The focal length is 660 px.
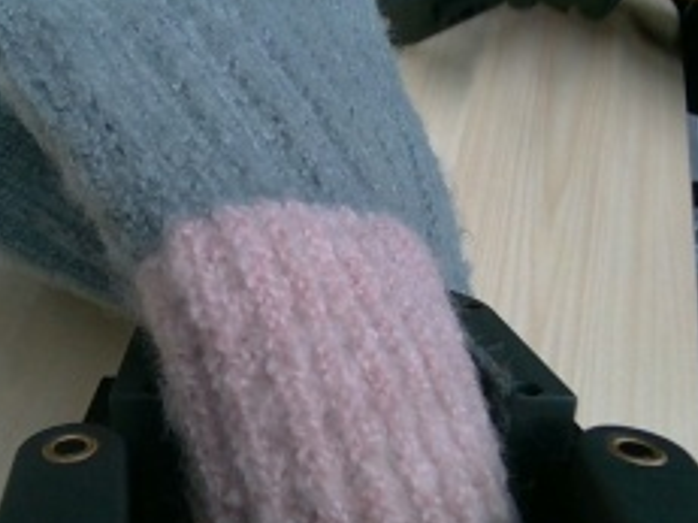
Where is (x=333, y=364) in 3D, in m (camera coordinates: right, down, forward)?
(-0.002, 0.011, 0.071)

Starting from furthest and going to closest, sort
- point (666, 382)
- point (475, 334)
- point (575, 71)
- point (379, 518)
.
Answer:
point (575, 71), point (666, 382), point (475, 334), point (379, 518)

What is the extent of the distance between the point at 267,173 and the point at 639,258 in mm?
205

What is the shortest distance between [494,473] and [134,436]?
4.1 centimetres

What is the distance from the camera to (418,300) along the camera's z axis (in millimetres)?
81

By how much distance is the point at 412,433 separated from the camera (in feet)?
0.230

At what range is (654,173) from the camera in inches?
11.25

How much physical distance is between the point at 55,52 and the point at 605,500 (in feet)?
0.262

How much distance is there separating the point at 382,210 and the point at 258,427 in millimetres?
35

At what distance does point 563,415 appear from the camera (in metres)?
0.079

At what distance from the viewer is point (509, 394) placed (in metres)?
0.079

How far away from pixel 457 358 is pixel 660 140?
0.256 metres

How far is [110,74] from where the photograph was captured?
8.1cm

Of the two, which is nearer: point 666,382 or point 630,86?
point 666,382

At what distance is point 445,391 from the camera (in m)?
0.075

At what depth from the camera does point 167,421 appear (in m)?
0.072

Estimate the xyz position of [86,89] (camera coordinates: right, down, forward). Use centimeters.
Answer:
(-3.2, -2.1, 7.8)

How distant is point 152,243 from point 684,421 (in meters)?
0.203

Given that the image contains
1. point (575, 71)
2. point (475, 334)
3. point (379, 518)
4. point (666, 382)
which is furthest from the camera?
point (575, 71)

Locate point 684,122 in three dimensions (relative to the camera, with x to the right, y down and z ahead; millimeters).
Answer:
(146, -61, 318)

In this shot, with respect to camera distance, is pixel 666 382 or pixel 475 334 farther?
pixel 666 382

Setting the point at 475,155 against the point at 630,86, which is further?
the point at 630,86

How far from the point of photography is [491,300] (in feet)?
0.675
